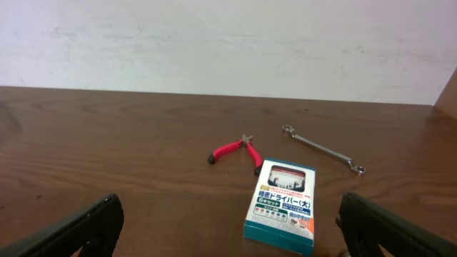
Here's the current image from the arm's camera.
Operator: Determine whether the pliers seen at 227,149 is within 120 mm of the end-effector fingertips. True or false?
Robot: False.
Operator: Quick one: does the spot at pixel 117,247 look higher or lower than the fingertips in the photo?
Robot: Lower.
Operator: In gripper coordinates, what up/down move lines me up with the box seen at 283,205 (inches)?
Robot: 5.2 in down.
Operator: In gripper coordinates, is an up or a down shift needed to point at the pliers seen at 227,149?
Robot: Down.
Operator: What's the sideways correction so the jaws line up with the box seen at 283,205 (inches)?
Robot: 2.7 in right.
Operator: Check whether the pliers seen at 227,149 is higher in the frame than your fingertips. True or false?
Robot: True.
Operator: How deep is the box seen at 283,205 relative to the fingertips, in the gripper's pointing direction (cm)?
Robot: 14.5 cm.
